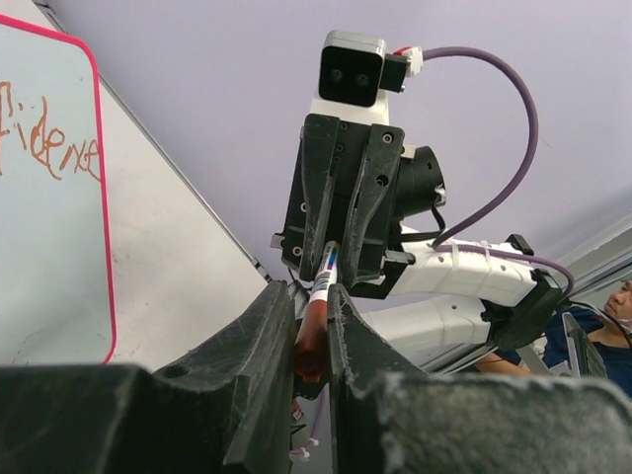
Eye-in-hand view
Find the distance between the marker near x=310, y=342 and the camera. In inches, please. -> 5.3 in.
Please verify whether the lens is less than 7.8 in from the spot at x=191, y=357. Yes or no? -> Yes.
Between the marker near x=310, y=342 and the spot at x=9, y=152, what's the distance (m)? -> 0.272 m.
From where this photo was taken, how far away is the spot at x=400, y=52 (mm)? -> 298 mm.
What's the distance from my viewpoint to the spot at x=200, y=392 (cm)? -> 4.3 cm.
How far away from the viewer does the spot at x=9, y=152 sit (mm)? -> 290 mm.
